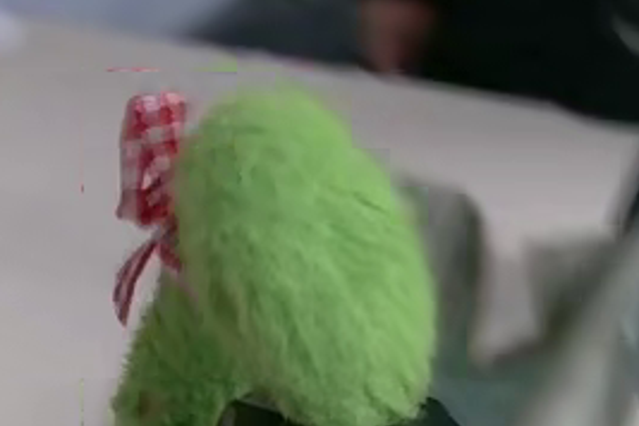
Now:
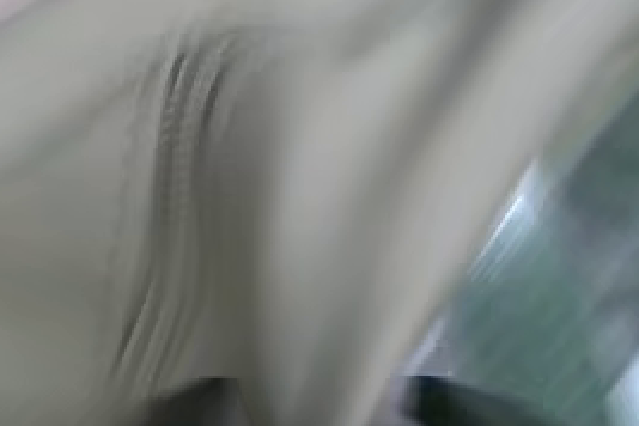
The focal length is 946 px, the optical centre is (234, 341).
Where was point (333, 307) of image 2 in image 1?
out of view
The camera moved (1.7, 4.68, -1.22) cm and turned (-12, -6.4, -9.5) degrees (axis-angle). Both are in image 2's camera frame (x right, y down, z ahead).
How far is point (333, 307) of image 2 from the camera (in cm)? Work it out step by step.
In image 1: out of view, so can't triangulate
Depth ≈ 9.0 cm
